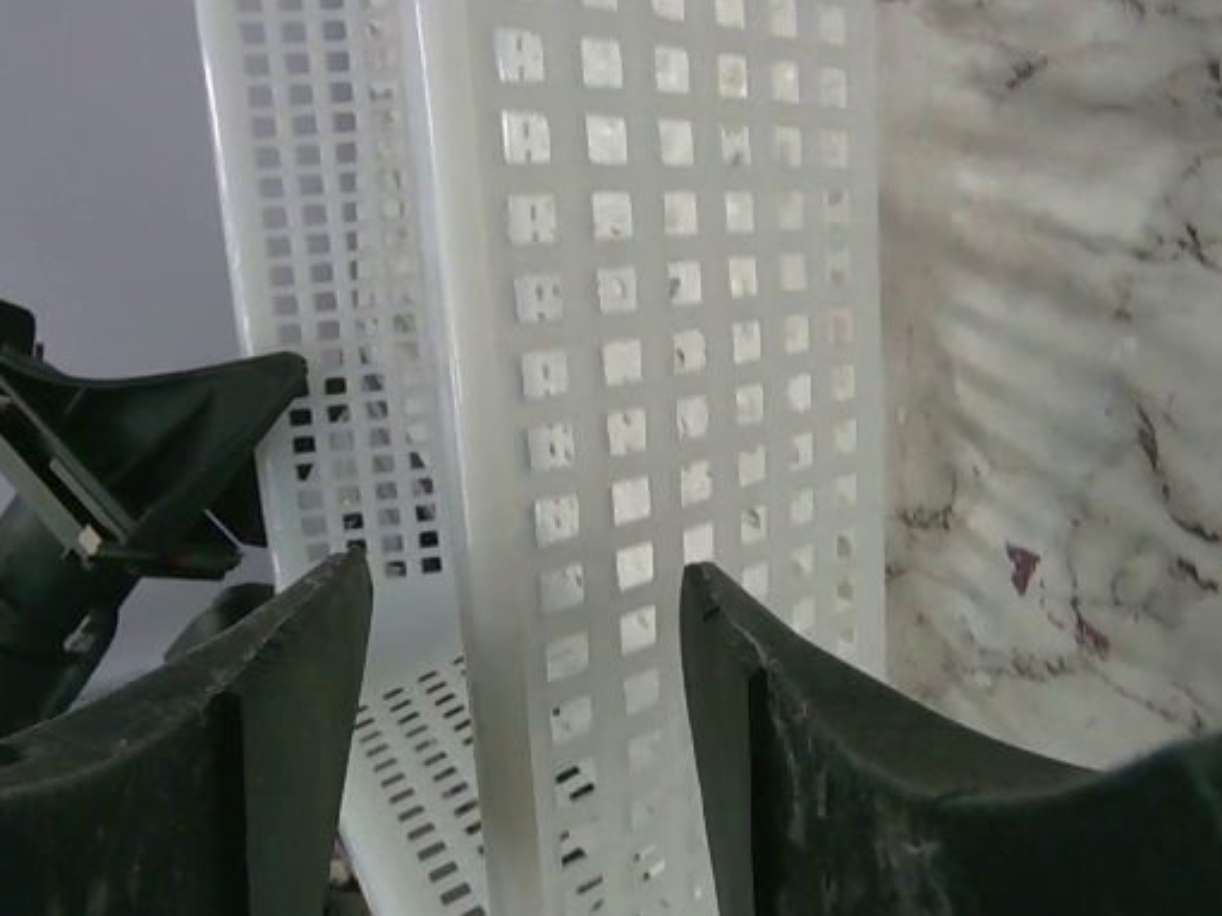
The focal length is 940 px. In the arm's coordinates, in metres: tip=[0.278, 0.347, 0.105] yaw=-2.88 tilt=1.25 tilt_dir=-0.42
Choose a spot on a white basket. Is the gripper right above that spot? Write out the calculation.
White basket: pixel (546, 123)
Spot straight below the gripper: (585, 570)
Offset right in the picture ≈ 0.000 m
Offset up in the picture ≈ 0.069 m
Picture right, in the arm's axes = (cos(yaw), sin(yaw)) = (cos(-2.88), sin(-2.88)) = (-0.966, -0.259)
Picture up, in the arm's axes = (-sin(yaw), cos(yaw)) = (0.259, -0.966)
Move = offset right × picture right + offset up × picture up = 0.000 × (-0.966, -0.259) + 0.069 × (0.259, -0.966) = (0.018, -0.067) m
Goal = tip + move = (0.278, 0.347) + (0.018, -0.067) = (0.296, 0.280) m
Length of the move = √(0.018² + (-0.067)²) = 0.069 m
Lined up (within 0.02 m)? 0.069 ≥ 0.02, so no
